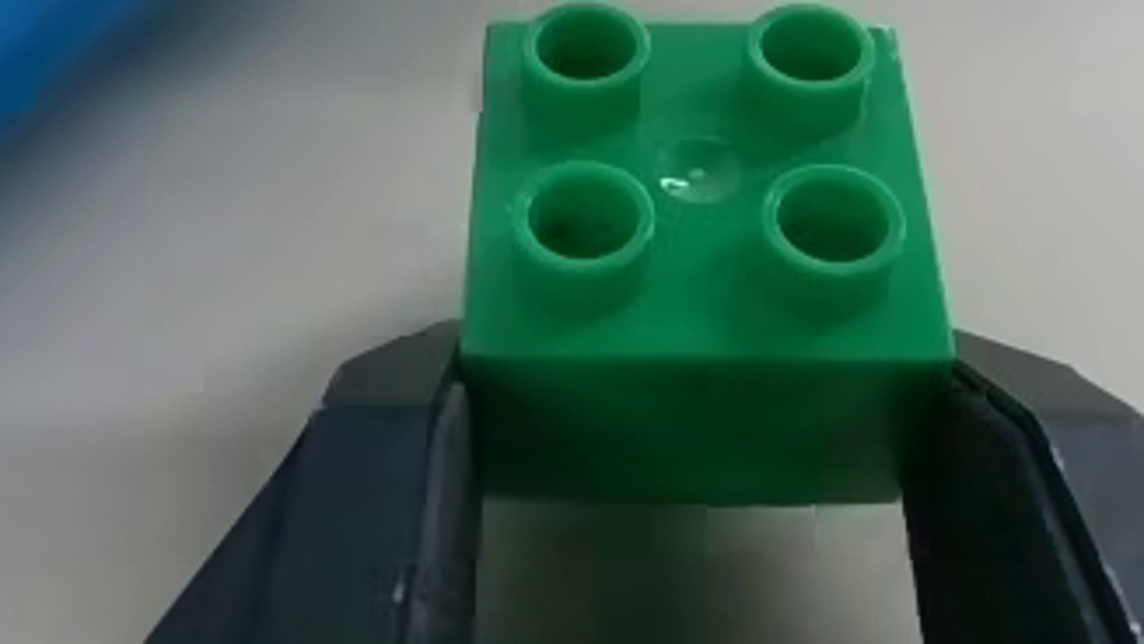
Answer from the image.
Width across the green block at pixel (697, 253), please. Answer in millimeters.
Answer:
31 millimeters.
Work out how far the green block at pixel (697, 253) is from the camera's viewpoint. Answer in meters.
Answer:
0.093 meters.
